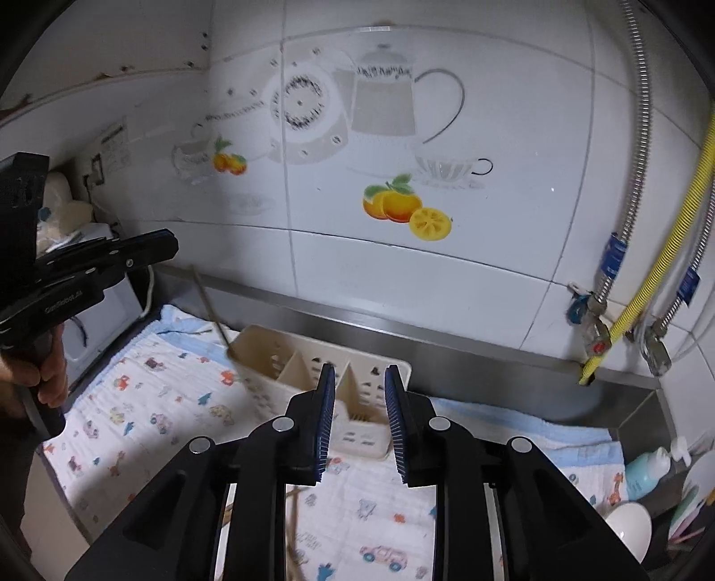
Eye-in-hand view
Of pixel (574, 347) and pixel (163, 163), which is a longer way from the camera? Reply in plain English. Pixel (163, 163) is the farther one.
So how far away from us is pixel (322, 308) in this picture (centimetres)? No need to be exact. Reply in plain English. 39 cm.
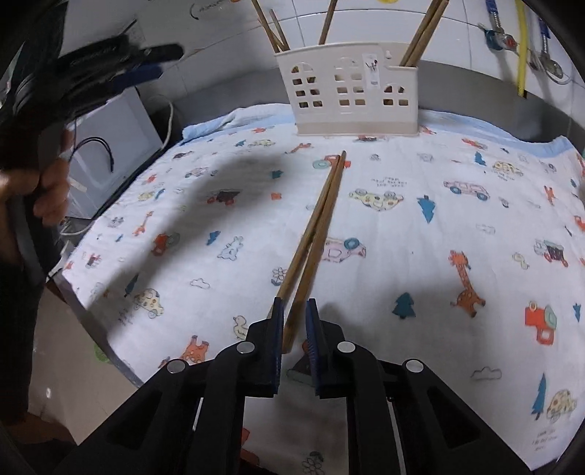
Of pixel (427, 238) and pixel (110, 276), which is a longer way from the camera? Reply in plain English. Pixel (110, 276) is the farther one.
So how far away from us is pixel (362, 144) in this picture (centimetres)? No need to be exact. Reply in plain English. 27 cm.
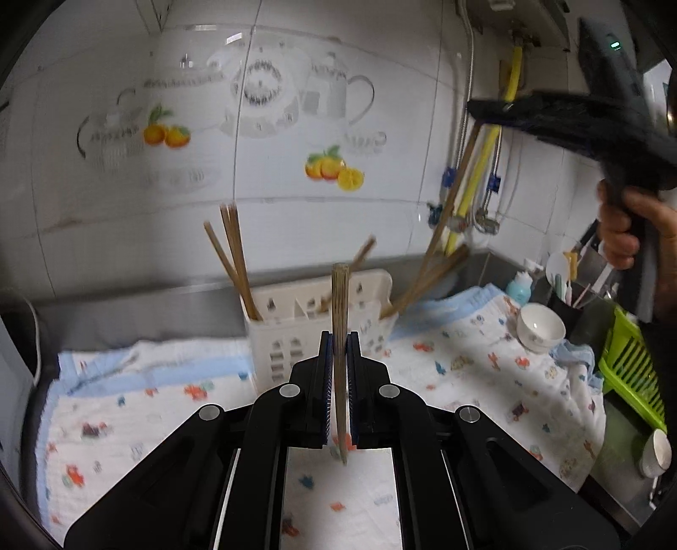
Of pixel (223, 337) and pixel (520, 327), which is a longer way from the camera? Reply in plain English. Pixel (520, 327) is the farther one.
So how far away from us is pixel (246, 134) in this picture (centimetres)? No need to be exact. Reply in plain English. 28 cm.
